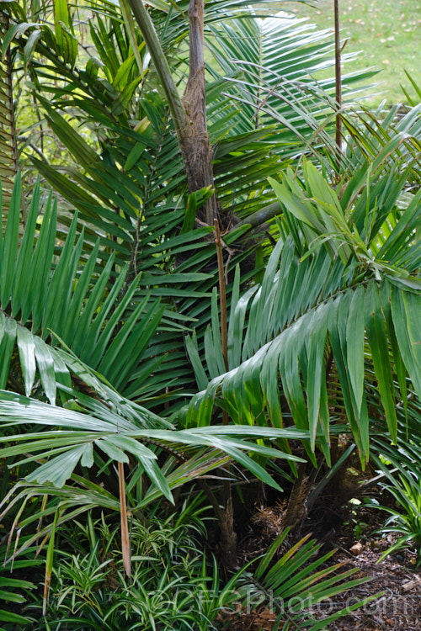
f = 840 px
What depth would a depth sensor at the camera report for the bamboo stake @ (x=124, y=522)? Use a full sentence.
The distance from the camera to the bamboo stake @ (x=124, y=522) is 9.2 feet.

